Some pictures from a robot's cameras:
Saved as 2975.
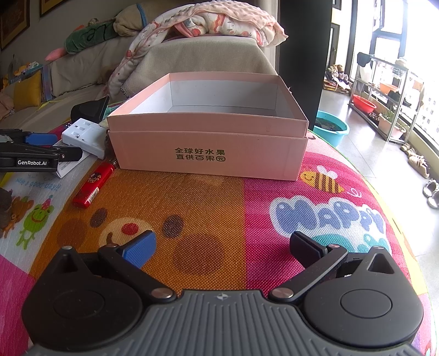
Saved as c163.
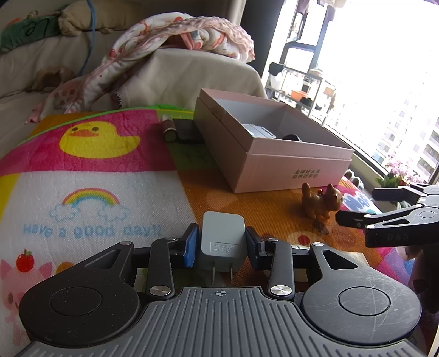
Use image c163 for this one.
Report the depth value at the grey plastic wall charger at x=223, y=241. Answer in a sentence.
Relative to the camera, the grey plastic wall charger at x=223, y=241 sits at a depth of 12.6 cm.
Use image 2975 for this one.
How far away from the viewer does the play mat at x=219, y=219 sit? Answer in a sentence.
The distance from the camera to the play mat at x=219, y=219 is 16.8 cm.
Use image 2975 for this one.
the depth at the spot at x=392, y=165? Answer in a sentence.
The distance from the camera to the spot at x=392, y=165 comes out to 118.7 cm.
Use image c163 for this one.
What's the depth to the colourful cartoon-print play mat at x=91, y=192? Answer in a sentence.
The depth at the colourful cartoon-print play mat at x=91, y=192 is 16.7 cm.
